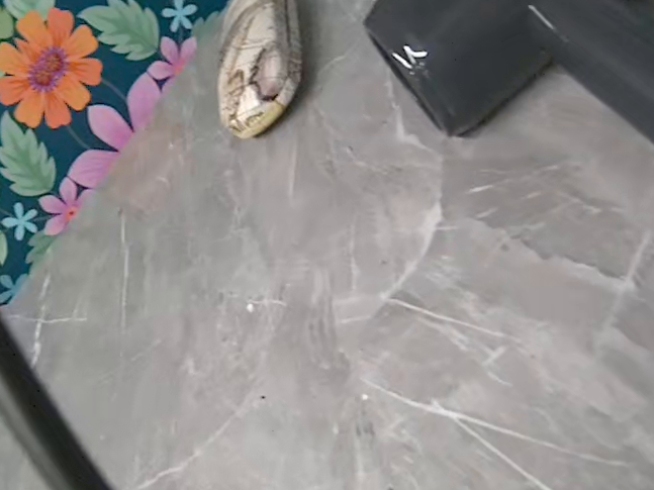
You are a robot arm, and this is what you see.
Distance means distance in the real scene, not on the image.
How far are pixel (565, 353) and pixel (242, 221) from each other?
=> 0.234 meters
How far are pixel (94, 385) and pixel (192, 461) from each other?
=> 0.129 meters
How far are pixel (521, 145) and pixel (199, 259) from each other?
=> 0.212 meters
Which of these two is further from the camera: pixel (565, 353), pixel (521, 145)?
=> Pixel (521, 145)
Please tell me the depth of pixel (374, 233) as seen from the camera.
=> 0.360 meters
